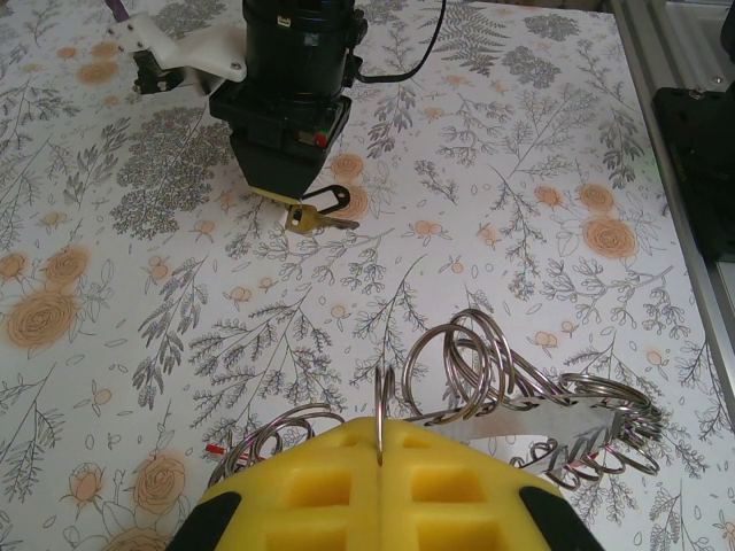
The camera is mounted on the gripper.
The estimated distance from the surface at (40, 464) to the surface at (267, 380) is 12.7cm.
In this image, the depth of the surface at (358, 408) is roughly 26.1cm.
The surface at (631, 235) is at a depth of 33.4cm.
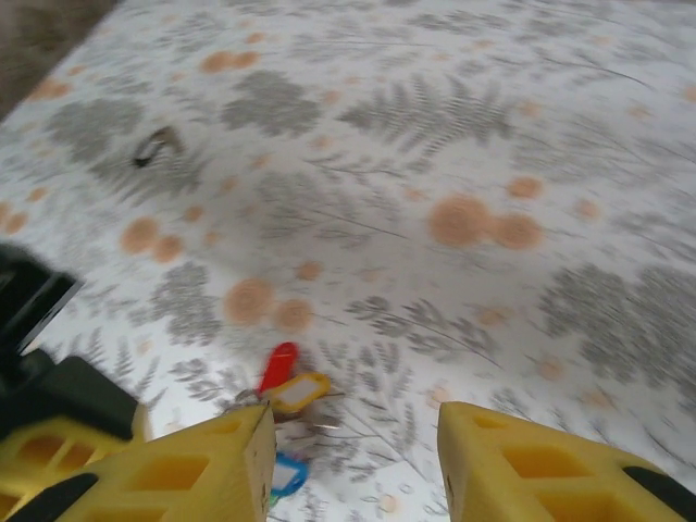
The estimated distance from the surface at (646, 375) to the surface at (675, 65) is 25.7cm.
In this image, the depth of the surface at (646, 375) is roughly 24.1cm.
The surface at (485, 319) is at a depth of 28.0cm.
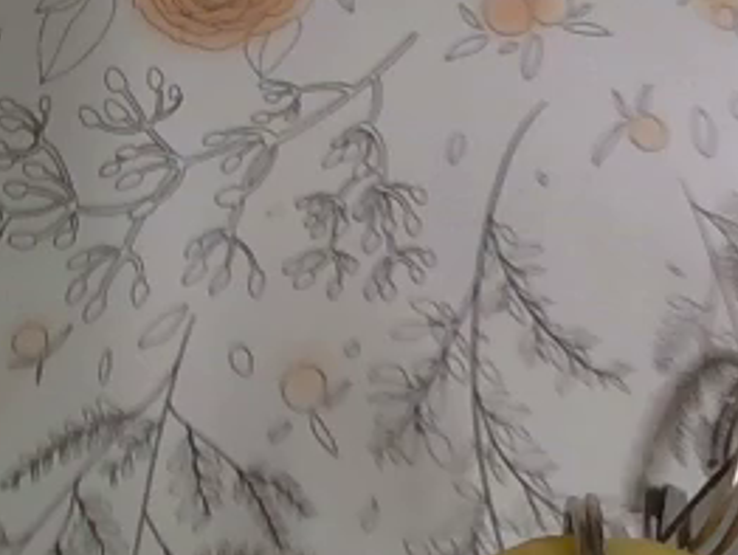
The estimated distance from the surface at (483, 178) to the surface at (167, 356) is 7.3cm.
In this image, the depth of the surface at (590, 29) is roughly 24.1cm.
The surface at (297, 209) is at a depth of 23.6cm.
